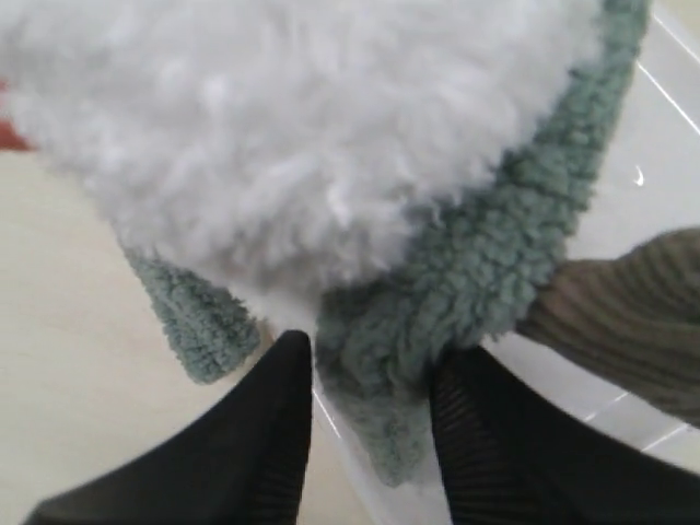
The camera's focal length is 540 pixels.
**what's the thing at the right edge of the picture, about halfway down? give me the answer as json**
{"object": "brown ribbed fabric item"}

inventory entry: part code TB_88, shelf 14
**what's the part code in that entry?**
the part code is TB_88.

**i need the depth for pixel (x=303, y=248)**
8.4 centimeters

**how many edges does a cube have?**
a cube has 12 edges.

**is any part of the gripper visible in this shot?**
yes, its dark fingers are showing at the bottom.

**Pick the nearer of the point @ (x=481, y=273) and pixel (x=83, y=46).**
pixel (x=83, y=46)

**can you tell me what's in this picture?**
a close-up of a fluffy white and grey-green item near a gripper's black fingers, with a white plastic tray and some brown ribbed fabric behind it on a pale surface.

**how far away is pixel (x=115, y=315) from the point @ (x=481, y=273)**
20.0 centimeters

**What depth would a depth sensor at the camera report for pixel (x=360, y=219)?**
8.0 centimeters

